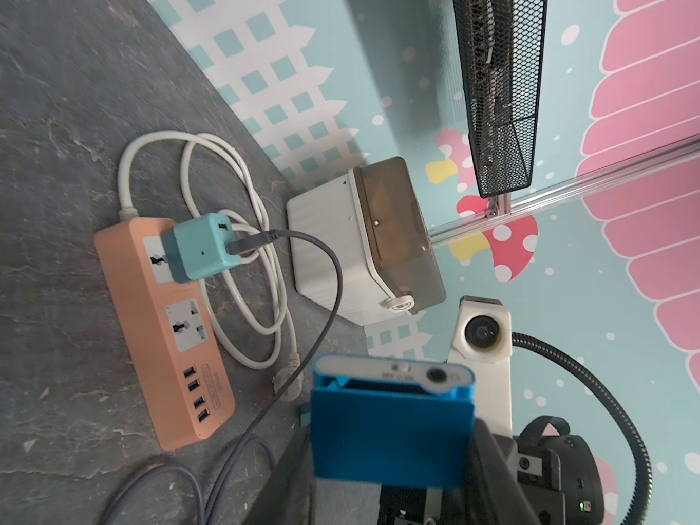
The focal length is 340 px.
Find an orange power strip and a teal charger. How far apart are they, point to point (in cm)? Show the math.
Orange power strip: at (161, 312), depth: about 24.3 cm
Teal charger: at (195, 241), depth: about 25.7 cm
Difference across the image: about 5.0 cm
Depth difference = 25.7 - 24.3 = 1.4 cm
Straight-line distance = sqrt(difference across the image^2 + depth difference^2) = sqrt(5.0^2 + 1.4^2) = 5.2 cm
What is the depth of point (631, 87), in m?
0.702
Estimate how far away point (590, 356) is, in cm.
71.9
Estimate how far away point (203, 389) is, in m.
0.259
